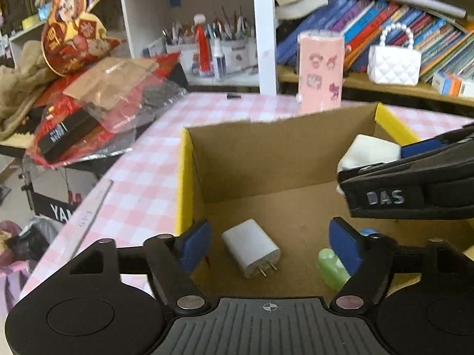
For a 8 centimetres opening, is the white charger plug seen at (251, 248) narrow enough? True or false?
True
depth from camera for the pink printed cylinder seen at (320, 70)
45.0 centimetres
nearer the camera? the white charger plug seen at (251, 248) or the white quilted handbag seen at (394, 63)
The white charger plug
Between the black box seen at (86, 117) and the green toy seen at (331, 268), which is at greater depth?
The black box
